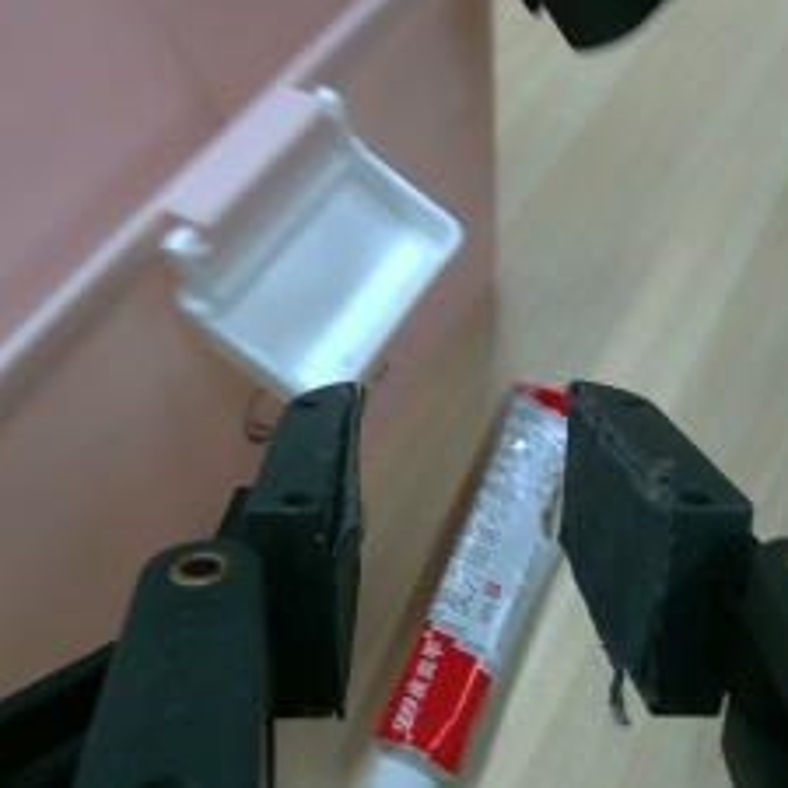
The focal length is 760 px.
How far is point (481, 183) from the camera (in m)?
0.219
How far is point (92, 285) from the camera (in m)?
0.107
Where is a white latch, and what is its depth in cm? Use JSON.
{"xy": [306, 239], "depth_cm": 13.0}
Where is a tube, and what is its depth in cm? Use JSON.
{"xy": [509, 551], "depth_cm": 19.2}
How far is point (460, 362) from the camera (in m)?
0.248
